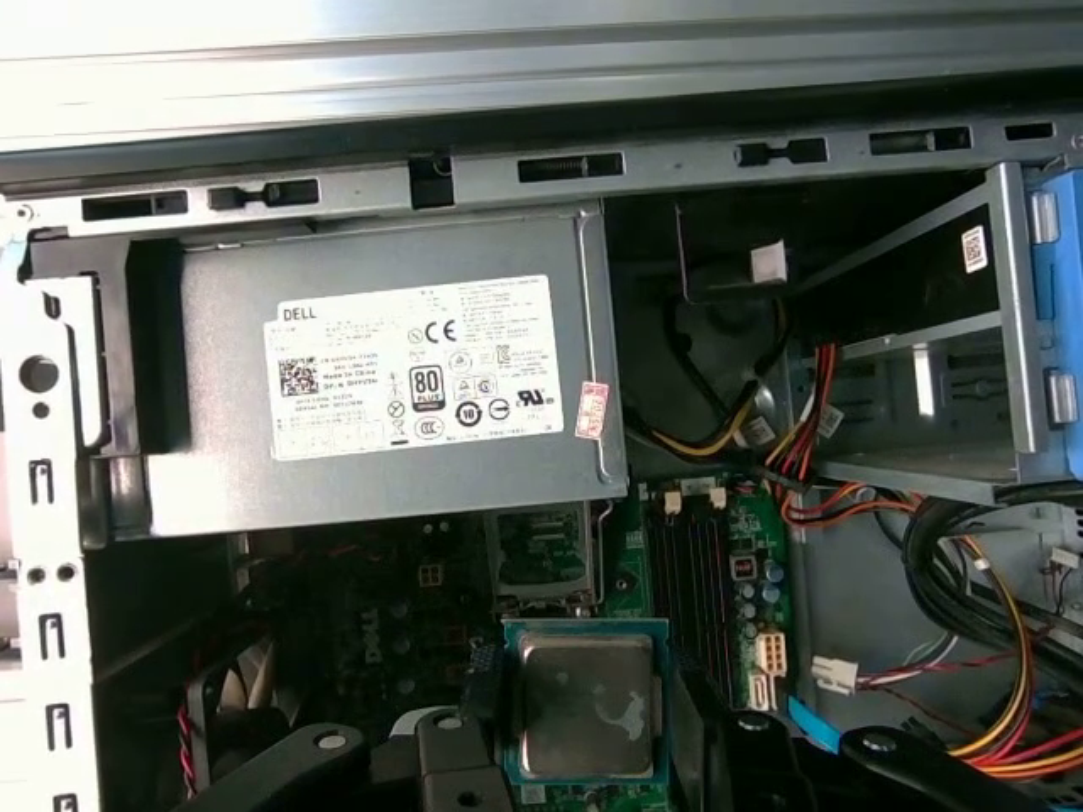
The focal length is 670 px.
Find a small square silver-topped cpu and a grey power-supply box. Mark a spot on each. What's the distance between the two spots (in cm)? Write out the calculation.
Small square silver-topped cpu: at (584, 701), depth ~ 14.9 cm
Grey power-supply box: at (374, 381), depth ~ 17.9 cm
Gap in the image plane ~ 9.1 cm
Depth gap = 17.9 - 14.9 = 3.0 cm
Distance = sqrt(gap in the image plane**2 + depth gap**2) = sqrt(9.1**2 + 3.0**2) = 9.6 cm
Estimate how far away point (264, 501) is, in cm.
17.8
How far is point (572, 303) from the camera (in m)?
0.180
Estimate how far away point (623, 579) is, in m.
0.322
